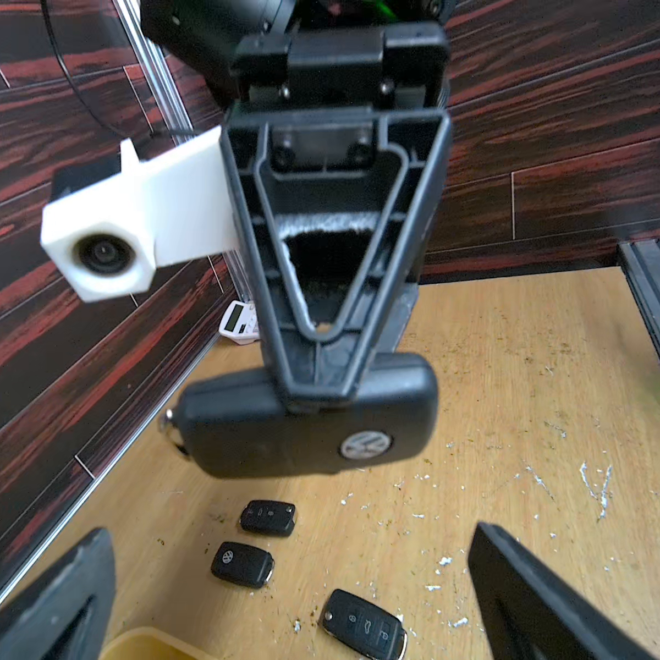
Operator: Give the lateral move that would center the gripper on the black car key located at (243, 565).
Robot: To be in line with the black car key located at (243, 565), the fingertips should slide 4.5 cm to the left.
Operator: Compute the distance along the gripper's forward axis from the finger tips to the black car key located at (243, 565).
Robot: The forward offset of the black car key located at (243, 565) from the gripper's fingertips along the tool axis is 17.4 cm.
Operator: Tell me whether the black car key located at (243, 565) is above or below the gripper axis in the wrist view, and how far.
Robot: In the gripper's frame, the black car key located at (243, 565) sits relative to its pointing line, up or down, at 27.8 cm down.
